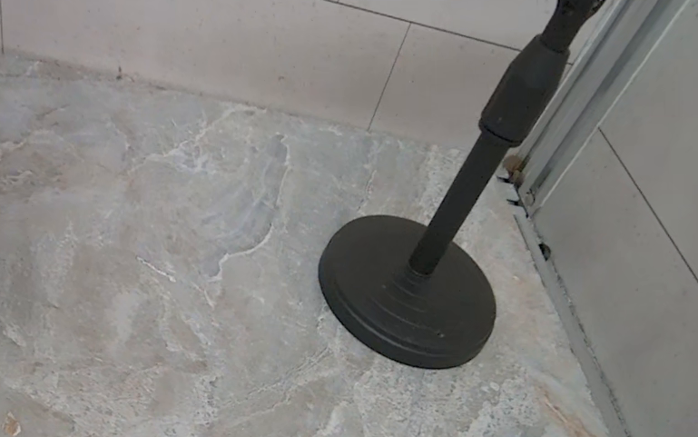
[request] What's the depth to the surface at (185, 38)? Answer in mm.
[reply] 505
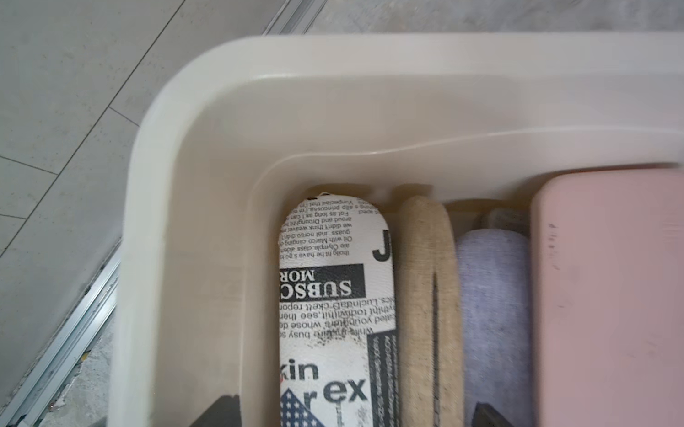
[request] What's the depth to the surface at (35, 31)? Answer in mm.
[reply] 187
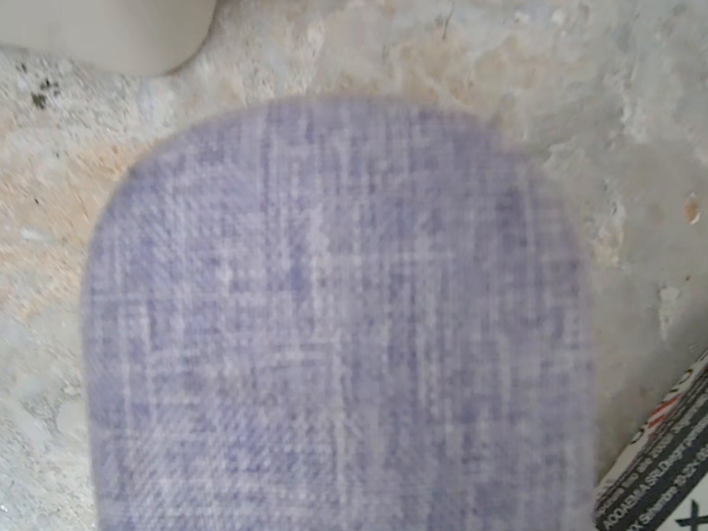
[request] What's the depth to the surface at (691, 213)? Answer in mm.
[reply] 245
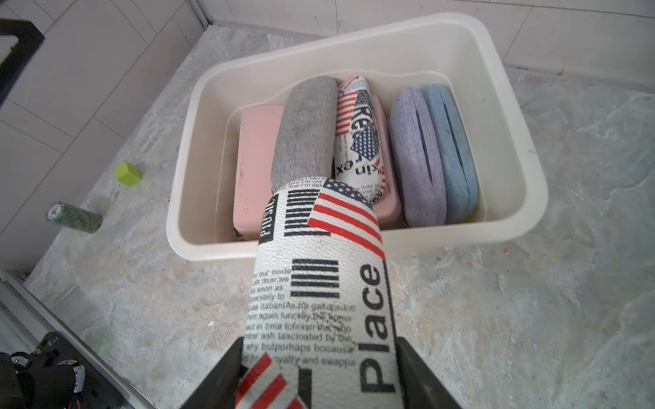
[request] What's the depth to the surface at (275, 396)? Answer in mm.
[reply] 62
